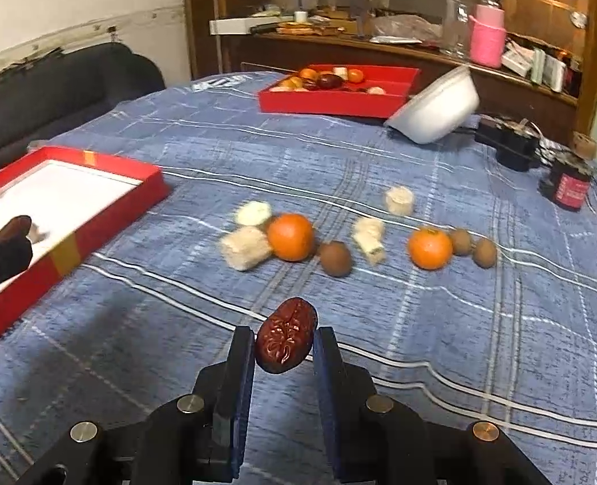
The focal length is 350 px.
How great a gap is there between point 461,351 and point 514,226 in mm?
167

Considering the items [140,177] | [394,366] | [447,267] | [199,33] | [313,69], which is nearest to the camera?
[394,366]

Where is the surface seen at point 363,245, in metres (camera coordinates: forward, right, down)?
(0.242, 0.046, 0.002)

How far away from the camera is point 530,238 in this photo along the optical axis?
0.903ft

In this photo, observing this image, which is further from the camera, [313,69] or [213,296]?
[313,69]

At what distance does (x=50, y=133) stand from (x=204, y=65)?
28.60 inches

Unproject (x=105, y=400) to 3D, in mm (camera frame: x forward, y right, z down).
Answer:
(157, -105, 86)

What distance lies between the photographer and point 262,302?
0.22m

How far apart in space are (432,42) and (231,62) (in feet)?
2.49

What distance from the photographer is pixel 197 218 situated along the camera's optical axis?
29.0 cm

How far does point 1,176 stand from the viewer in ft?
1.10

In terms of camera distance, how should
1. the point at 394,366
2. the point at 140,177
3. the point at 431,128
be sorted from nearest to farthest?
the point at 394,366 → the point at 140,177 → the point at 431,128

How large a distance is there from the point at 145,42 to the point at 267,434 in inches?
67.20

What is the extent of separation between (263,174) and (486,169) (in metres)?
0.27

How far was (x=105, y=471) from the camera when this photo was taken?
0.05m

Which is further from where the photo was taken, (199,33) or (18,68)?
(199,33)

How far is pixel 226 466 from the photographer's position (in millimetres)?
60

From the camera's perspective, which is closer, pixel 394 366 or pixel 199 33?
pixel 394 366

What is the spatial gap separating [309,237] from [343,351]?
3.34 inches

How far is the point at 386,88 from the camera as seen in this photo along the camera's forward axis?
23.88 inches

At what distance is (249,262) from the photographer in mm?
235

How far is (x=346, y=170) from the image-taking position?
0.36 meters

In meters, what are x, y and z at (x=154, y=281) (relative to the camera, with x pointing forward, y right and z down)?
(0.232, -0.101, 0.027)
